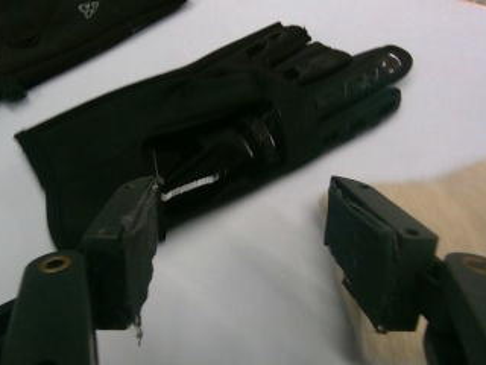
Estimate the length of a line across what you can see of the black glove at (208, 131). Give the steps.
Actual size ≈ 21.8 cm
Opposite edges: (48, 198), (403, 50)
Size in the image = √((403 - 48)² + (198 - 50)²) = 385 px
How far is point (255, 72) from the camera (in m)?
0.178
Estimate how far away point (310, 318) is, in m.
0.138
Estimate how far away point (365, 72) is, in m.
0.184
